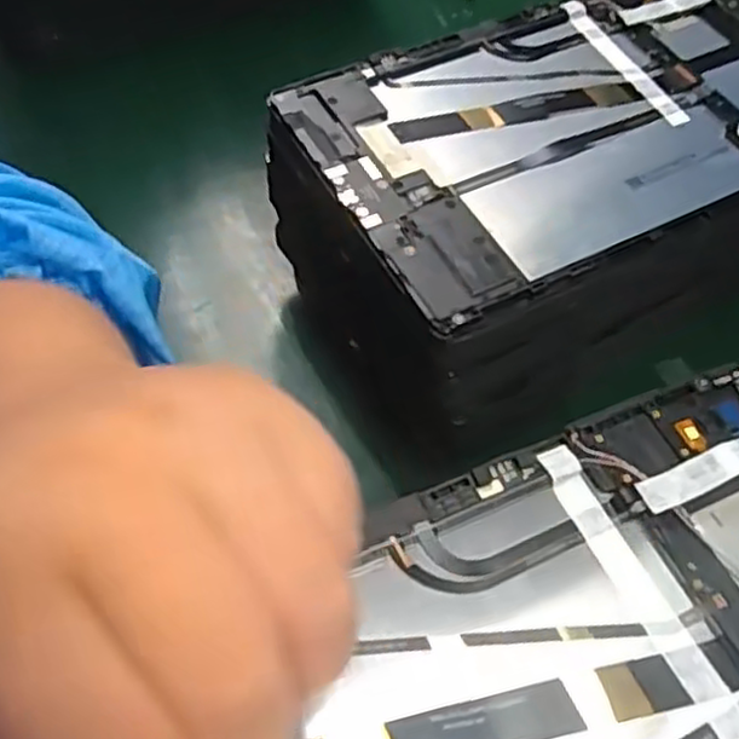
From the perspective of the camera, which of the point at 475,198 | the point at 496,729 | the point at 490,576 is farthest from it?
the point at 475,198

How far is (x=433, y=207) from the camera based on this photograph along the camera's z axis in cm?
33.6

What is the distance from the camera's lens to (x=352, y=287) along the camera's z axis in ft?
1.309

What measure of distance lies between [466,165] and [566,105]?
6.5 centimetres

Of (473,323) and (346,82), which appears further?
(346,82)

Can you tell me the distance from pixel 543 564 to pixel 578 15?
29.9 cm

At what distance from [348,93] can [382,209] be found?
0.073m

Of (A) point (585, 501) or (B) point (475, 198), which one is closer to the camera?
(A) point (585, 501)

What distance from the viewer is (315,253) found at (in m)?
0.399

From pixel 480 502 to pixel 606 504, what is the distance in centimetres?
3.6

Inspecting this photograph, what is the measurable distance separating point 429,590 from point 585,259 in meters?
0.158

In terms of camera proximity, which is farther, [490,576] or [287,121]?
[287,121]

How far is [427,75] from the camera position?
38.6 cm

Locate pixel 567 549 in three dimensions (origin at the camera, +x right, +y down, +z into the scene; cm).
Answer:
(5.5, 5.0, 23.3)

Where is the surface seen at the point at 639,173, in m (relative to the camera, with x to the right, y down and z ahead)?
(0.116, -0.084, 0.355)

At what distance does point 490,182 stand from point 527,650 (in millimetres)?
202

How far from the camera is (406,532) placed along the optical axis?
0.230 meters

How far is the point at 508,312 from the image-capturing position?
0.313 m

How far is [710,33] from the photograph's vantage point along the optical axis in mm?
413

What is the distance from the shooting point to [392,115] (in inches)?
14.42

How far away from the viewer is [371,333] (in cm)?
41.1

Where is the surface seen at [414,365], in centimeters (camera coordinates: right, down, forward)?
(2.3, -0.2, 41.8)

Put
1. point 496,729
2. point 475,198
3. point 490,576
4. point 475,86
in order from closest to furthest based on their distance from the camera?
point 496,729 → point 490,576 → point 475,198 → point 475,86
